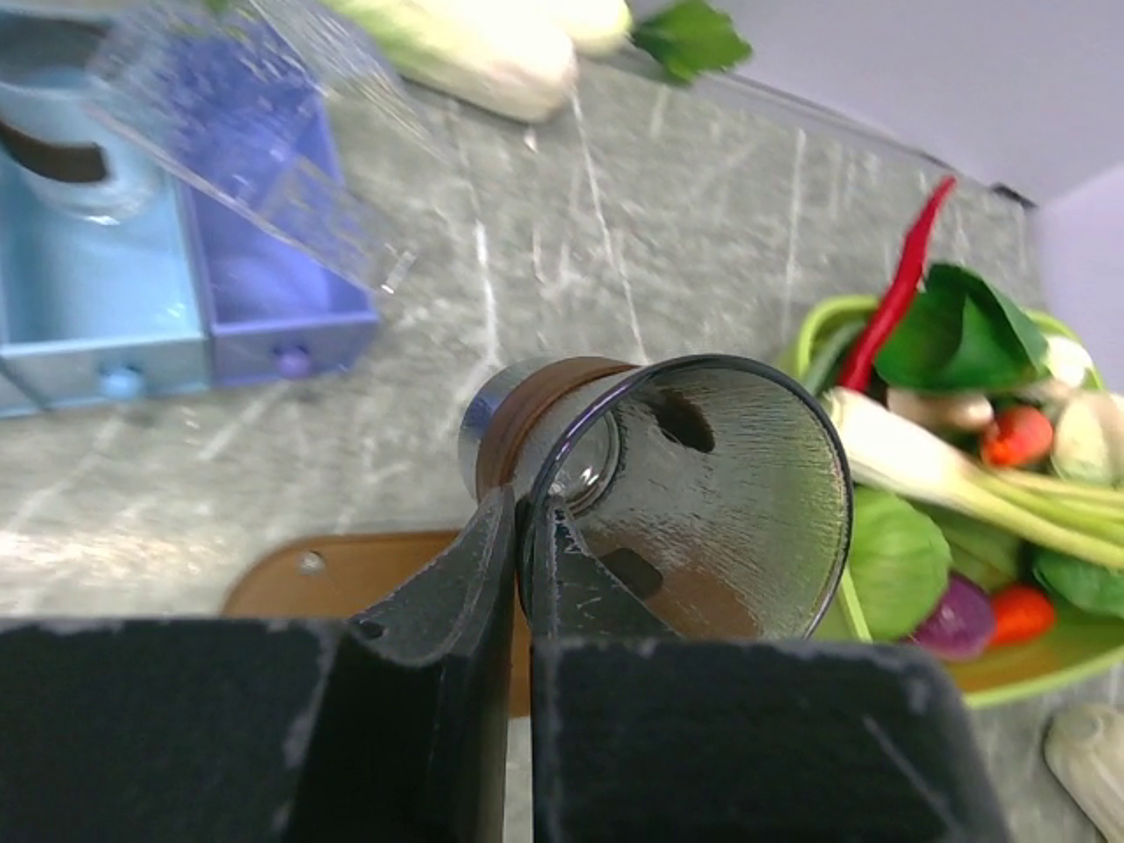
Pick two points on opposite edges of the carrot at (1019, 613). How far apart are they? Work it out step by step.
True size ≈ 4.2 cm
Endpoints: (1015, 586), (1024, 641)
Size in the image = √((1024 − 1015)² + (641 − 586)²) = 56 px
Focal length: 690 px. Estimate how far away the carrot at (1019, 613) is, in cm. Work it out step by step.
Distance = focal length × true size / size in the image = 690 × 4.2 / 56 = 51.8 cm
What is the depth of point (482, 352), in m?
0.437
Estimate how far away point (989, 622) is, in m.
0.462
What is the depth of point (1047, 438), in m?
0.519
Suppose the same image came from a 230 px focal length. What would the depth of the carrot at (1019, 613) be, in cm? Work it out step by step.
Distance = focal length × true size / size in the image = 230 × 4.2 / 56 = 17.2 cm
